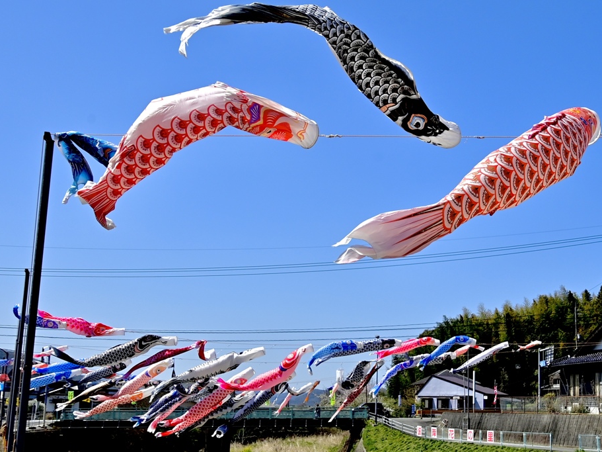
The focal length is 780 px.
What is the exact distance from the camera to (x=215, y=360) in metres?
33.3

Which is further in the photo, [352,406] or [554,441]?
[352,406]

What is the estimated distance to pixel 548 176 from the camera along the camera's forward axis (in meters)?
8.20

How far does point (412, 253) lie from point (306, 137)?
3188 millimetres

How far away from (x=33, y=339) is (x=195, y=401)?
28905mm

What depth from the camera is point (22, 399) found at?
1087cm

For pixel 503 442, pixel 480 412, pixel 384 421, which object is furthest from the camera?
pixel 384 421

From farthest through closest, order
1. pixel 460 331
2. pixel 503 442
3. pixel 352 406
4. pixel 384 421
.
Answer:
pixel 460 331 > pixel 352 406 > pixel 384 421 > pixel 503 442

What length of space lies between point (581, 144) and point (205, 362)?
88.3 ft

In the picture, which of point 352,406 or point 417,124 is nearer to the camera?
point 417,124

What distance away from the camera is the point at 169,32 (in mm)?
9817

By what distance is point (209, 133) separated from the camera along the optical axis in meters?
9.18

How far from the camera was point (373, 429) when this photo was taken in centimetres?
4748

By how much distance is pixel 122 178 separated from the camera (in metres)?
9.57

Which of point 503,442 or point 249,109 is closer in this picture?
point 249,109

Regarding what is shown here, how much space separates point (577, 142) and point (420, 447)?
90.2 ft

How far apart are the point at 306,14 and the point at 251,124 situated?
1.45m

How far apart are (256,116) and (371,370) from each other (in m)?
25.2

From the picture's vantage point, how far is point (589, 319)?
6906 cm

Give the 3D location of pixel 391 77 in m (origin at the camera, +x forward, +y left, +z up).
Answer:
(8.17, -0.95, 1.56)

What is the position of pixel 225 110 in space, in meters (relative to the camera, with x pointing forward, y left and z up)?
(9.10, 0.89, 1.35)

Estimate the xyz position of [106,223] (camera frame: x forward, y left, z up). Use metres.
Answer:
(10.28, 2.57, 0.04)

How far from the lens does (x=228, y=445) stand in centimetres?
5055
